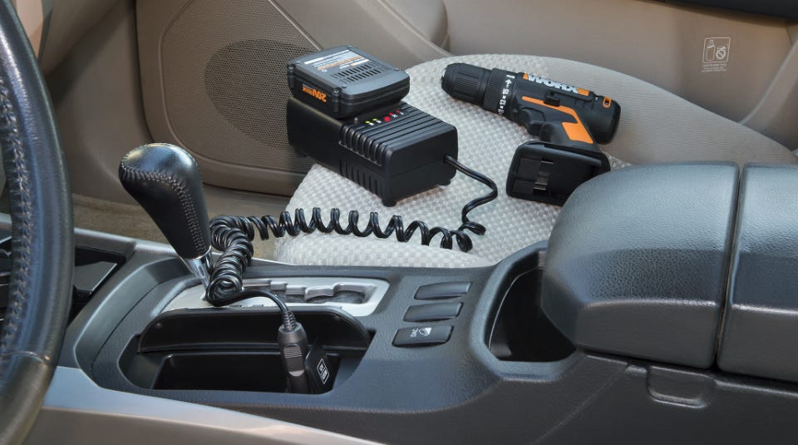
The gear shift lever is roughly 4.6 centimeters across.
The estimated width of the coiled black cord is 2.2 centimeters.
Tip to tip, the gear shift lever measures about 11.6 centimeters.
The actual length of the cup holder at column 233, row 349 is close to 20.0 centimeters.
